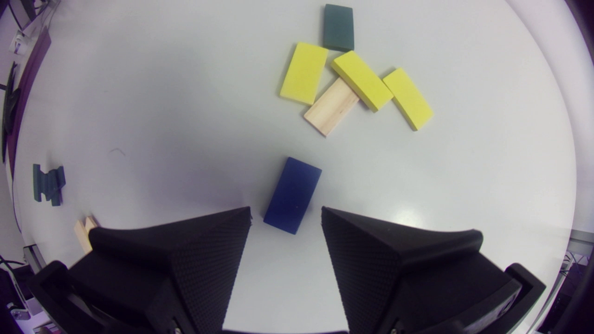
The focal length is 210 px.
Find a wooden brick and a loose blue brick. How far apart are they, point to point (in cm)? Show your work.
Wooden brick: at (331, 107), depth ≈ 12.4 cm
Loose blue brick: at (292, 195), depth ≈ 12.2 cm
Gap across the image ≈ 5.7 cm
Depth gap = 12.4 − 12.2 = 0.2 cm
Straight-line distance = √(gap across the image² + depth gap²) = √(5.7² + 0.2²) = 5.7 cm
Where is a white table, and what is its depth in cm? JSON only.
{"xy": [162, 116], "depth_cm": 13.0}
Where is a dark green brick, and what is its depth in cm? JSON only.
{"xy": [338, 28], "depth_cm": 12.6}
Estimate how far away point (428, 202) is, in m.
0.125
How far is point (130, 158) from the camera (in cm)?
12.9
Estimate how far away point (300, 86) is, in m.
0.124
